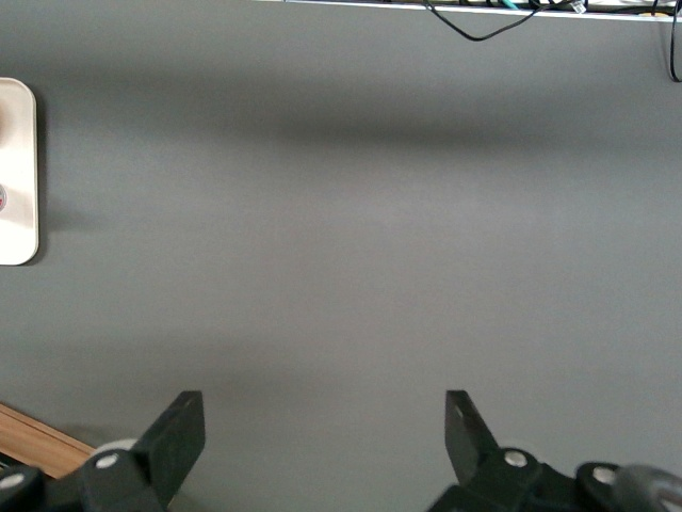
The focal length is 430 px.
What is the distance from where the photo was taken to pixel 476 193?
0.61m

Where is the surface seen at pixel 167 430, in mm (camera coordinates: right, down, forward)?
(-49, 48, 116)

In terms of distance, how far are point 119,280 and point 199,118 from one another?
255mm

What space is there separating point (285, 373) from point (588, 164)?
0.54 metres

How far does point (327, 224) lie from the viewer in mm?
608

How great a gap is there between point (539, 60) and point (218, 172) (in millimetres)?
480

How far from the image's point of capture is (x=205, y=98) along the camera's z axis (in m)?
0.59

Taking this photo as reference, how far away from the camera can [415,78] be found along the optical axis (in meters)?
0.60

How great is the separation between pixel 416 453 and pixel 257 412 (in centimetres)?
24.9

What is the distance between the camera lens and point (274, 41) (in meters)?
0.59

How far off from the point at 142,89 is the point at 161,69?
3.7 centimetres

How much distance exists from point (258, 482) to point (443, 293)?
401 mm

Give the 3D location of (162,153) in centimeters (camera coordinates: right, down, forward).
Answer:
(-25.8, -13.9, 59.1)

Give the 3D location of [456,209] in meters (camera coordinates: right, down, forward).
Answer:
(0.157, -0.063, 0.610)

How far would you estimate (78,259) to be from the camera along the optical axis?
602 mm

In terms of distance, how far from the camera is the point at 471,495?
0.293 feet

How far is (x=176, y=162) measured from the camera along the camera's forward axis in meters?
0.59

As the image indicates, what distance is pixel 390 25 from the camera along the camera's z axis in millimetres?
591
